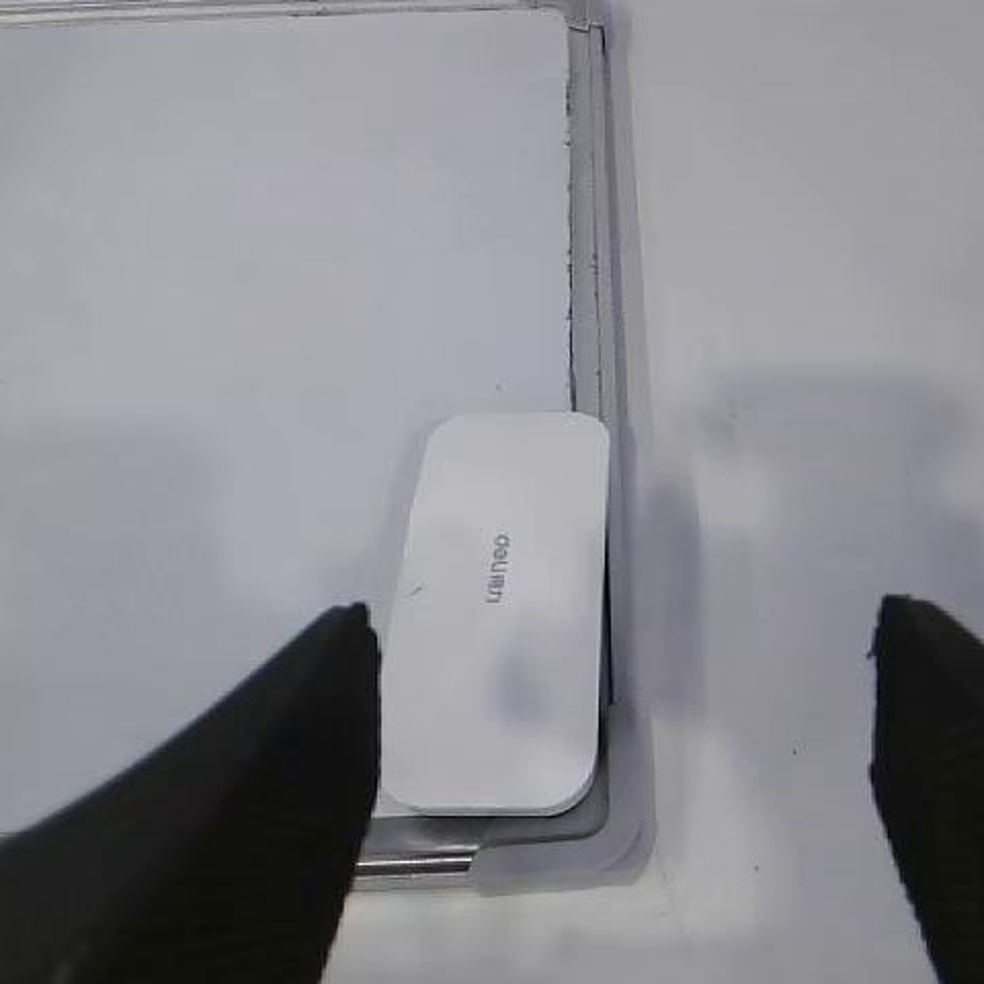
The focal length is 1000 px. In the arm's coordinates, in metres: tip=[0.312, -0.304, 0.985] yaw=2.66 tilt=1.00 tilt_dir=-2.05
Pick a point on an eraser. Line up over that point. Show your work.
Eraser: at (497, 642)
Going straight down, the gripper lands at: (609, 914)
Error right in the picture: about -0.031 m
Error up in the picture: about 0.064 m
Picture right, in the arm's axes = (cos(yaw), sin(yaw)) = (cos(2.66), sin(2.66)) = (-0.886, 0.463)
Picture up, in the arm's axes = (-sin(yaw), cos(yaw)) = (-0.463, -0.886)
Move = error right * picture right + error up * picture up = -0.031 * (-0.886, 0.463) + 0.064 * (-0.463, -0.886) = (-0.002, -0.071) m
Goal = tip + move = (0.312, -0.304) + (-0.002, -0.071) = (0.310, -0.375) m
Length of the move = sqrt((-0.002)^2 + (-0.071)^2) = 0.071 m
Lined up before the move (within 0.02 m)? 0.071 >= 0.02, so no
